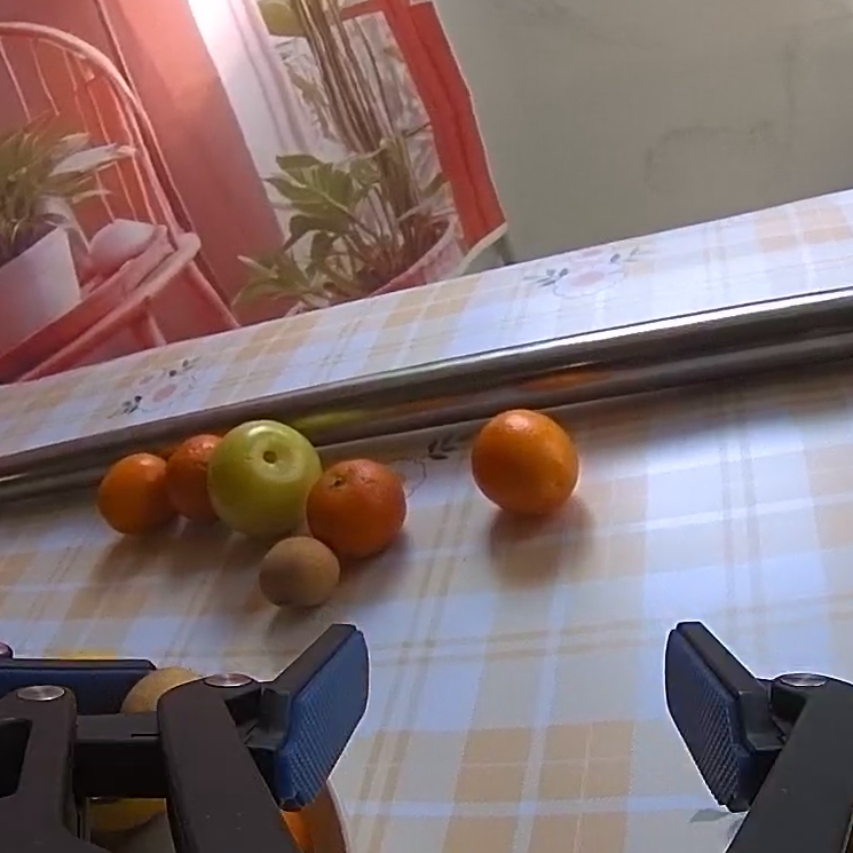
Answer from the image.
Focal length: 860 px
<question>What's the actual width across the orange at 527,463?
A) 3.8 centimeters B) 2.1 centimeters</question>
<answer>A) 3.8 centimeters</answer>
